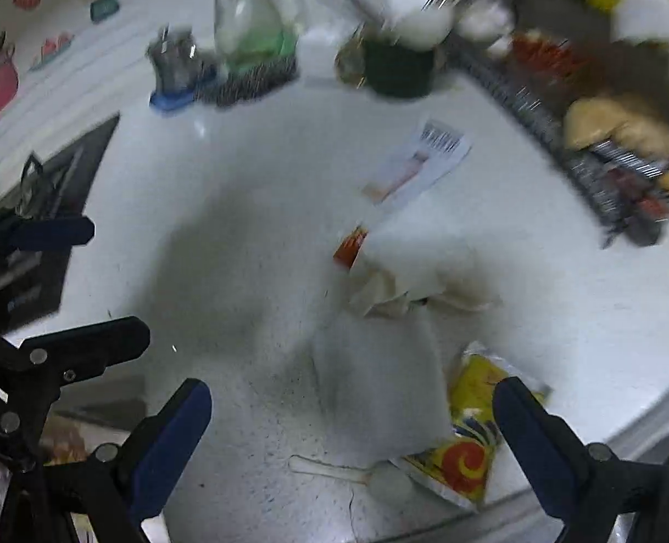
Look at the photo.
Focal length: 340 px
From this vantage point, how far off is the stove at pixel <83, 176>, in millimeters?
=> 384mm.
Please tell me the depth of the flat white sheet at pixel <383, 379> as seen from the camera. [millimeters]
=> 193mm.
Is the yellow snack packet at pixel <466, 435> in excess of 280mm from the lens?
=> No.
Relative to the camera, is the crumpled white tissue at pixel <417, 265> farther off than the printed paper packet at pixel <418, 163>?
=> No.
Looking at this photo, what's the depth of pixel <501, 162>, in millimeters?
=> 269mm.
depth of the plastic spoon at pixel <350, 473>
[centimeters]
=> 16.7cm.
